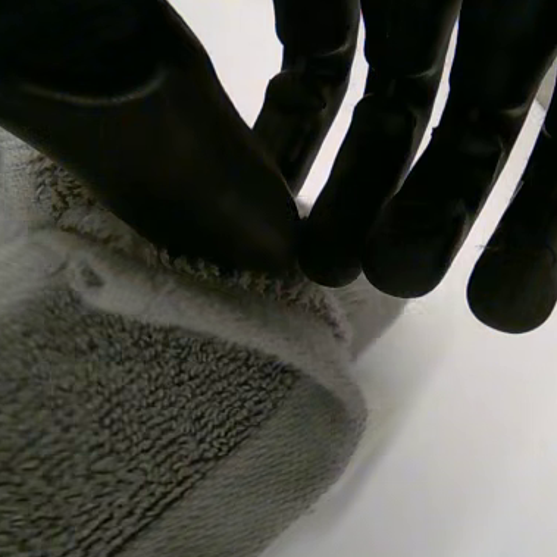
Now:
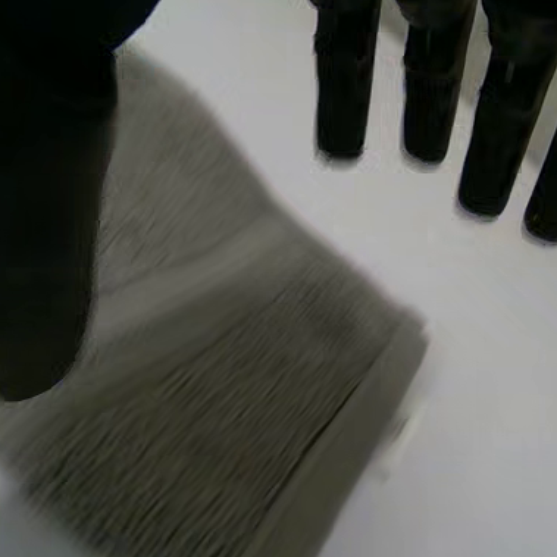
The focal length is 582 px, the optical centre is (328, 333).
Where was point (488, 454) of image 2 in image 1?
[477, 475]
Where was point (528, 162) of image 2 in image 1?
out of view
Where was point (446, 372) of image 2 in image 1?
[434, 365]
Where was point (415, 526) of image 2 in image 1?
out of view
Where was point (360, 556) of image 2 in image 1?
out of view
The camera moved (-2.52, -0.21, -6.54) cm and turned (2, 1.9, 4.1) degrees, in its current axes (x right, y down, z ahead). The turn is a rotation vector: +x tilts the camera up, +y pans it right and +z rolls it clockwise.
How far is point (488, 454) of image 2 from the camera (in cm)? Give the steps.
In image 1: (477, 475)
Lens distortion: small
With the camera's turn undone = (477, 475) rotated by (-2, -1.9, -4.1) degrees = (468, 485)
Parallax in y = 485 - 454 = 31 px
Pixels from centre = 485 - 333 = 152 px
Depth = (focal length · move down - pixels from centre · move ahead) / parallax = (582 · (-0.21) - 152 · (-6.54)) / 31 = (-122.22 - (-994.08)) / 31 = 871.86 / 31 = 28.1 cm
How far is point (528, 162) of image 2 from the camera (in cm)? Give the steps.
In image 1: out of view, so can't triangulate
Depth by eye ≈ 62.3 cm
